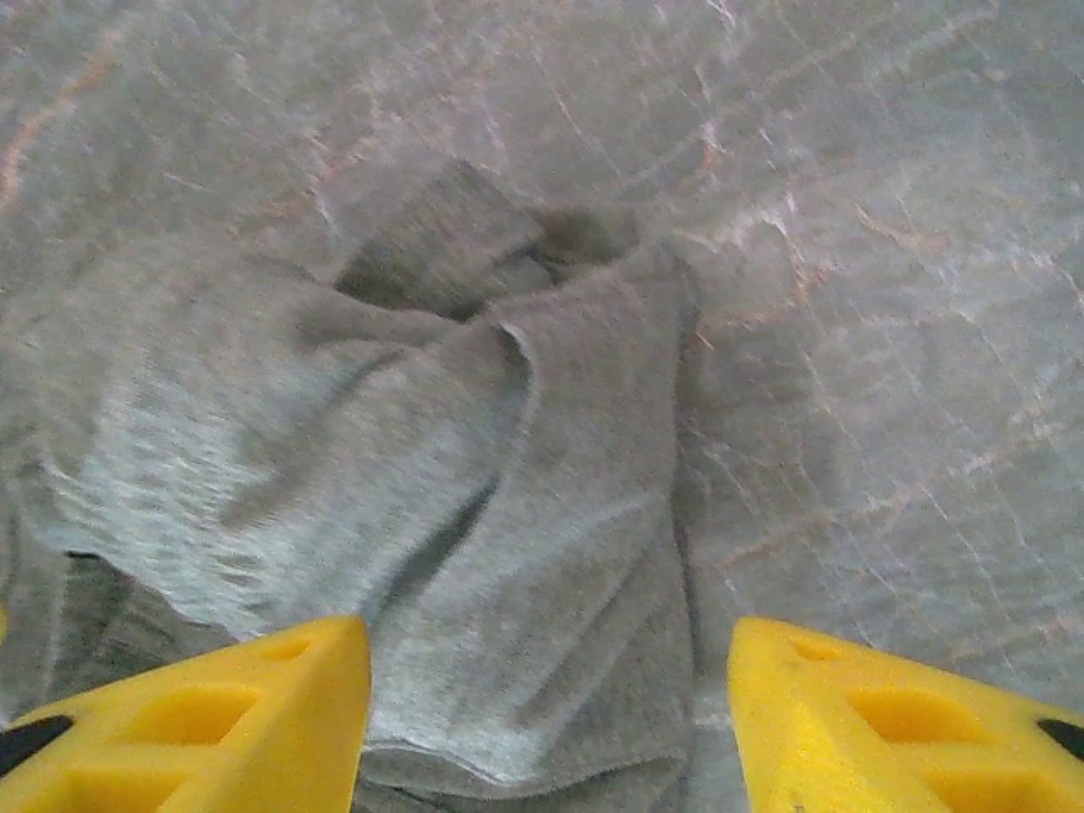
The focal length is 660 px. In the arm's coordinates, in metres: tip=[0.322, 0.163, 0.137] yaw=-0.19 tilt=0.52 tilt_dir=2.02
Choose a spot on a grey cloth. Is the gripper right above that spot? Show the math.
Grey cloth: pixel (424, 444)
Going straight down, the gripper lands at: (652, 528)
Offset right in the picture ≈ -0.036 m
Offset up in the picture ≈ 0.025 m
Picture right, in the arm's axes = (cos(yaw), sin(yaw)) = (cos(-0.19), sin(-0.19)) = (0.982, -0.189)
Picture up, in the arm's axes = (-sin(yaw), cos(yaw)) = (0.189, 0.982)
Move = offset right × picture right + offset up × picture up = -0.036 × (0.982, -0.189) + 0.025 × (0.189, 0.982) = (-0.031, 0.031) m
Target = tip + move = (0.322, 0.163) + (-0.031, 0.031) = (0.291, 0.194) m
Length of the move = √((-0.031)² + 0.031²) = 0.044 m
Lined up (within 0.02 m)? 0.044 ≥ 0.02, so no
